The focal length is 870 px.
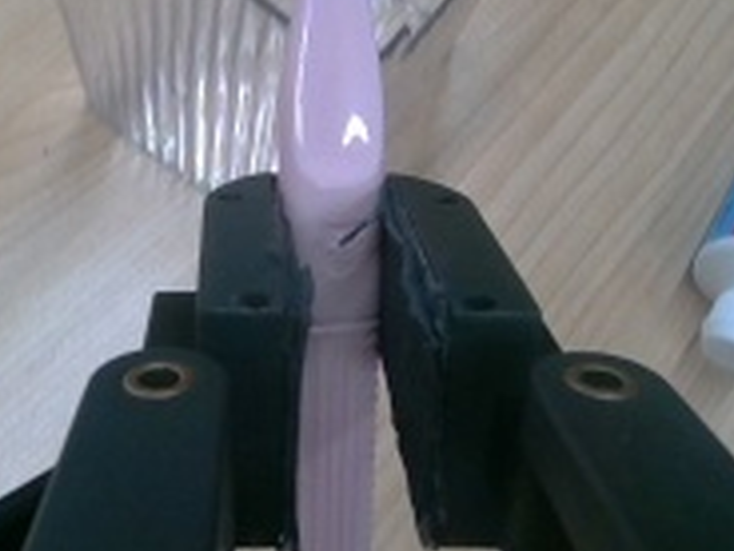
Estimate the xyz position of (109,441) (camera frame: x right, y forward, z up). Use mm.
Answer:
(-20, 67, -13)

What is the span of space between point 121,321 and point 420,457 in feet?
0.543

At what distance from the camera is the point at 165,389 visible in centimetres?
7.7

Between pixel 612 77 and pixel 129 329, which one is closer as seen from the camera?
pixel 129 329

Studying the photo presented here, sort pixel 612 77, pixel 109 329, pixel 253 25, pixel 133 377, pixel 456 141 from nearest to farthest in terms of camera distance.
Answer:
1. pixel 133 377
2. pixel 253 25
3. pixel 109 329
4. pixel 456 141
5. pixel 612 77

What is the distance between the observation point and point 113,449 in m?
0.066

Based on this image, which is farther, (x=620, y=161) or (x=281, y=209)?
(x=620, y=161)

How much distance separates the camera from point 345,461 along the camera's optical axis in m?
0.109

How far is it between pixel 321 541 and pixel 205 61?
11.2 centimetres

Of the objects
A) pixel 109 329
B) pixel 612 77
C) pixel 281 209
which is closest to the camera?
pixel 281 209

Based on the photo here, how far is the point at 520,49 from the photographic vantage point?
294mm

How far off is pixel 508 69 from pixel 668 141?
5.7 cm

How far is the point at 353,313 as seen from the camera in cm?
10.4

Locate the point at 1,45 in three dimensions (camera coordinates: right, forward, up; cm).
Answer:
(-11.3, 25.7, 7.1)

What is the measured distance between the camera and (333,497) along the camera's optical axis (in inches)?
4.33

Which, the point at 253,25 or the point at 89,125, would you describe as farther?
the point at 89,125

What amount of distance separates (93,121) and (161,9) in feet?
0.289

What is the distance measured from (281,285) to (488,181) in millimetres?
198

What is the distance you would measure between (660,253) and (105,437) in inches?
9.43

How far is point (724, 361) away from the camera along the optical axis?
0.835 ft

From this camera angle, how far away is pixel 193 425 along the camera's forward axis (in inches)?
2.75

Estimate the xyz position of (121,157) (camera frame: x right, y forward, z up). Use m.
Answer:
(-0.074, 0.253, 0.035)

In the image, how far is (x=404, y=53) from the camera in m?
0.178
